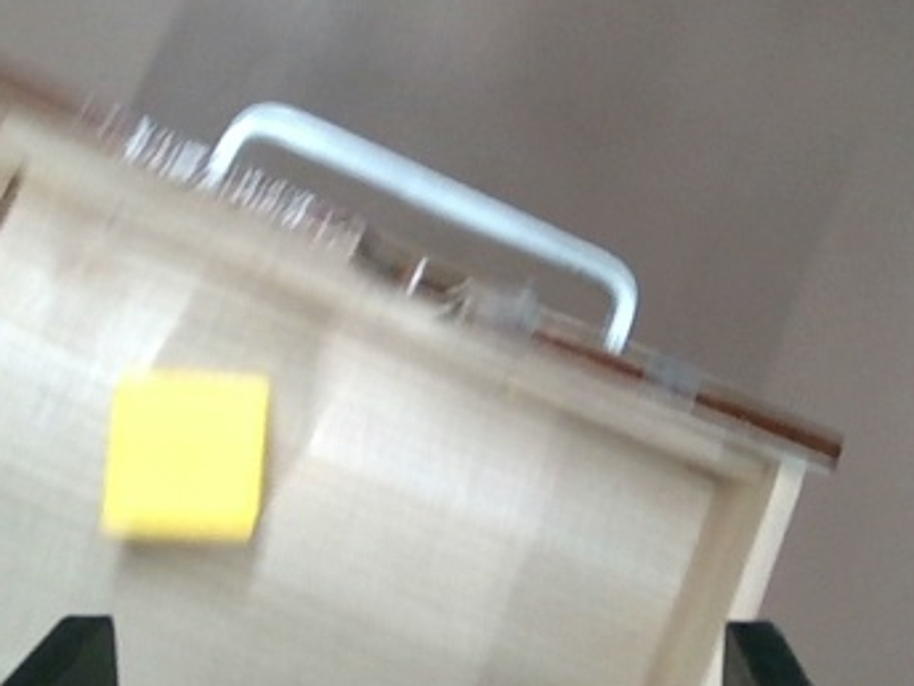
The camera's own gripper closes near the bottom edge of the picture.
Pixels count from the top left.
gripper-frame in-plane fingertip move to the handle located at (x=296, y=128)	8.3 centimeters to the left and 10.9 centimeters up
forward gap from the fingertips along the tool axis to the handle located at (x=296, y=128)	35.8 centimeters
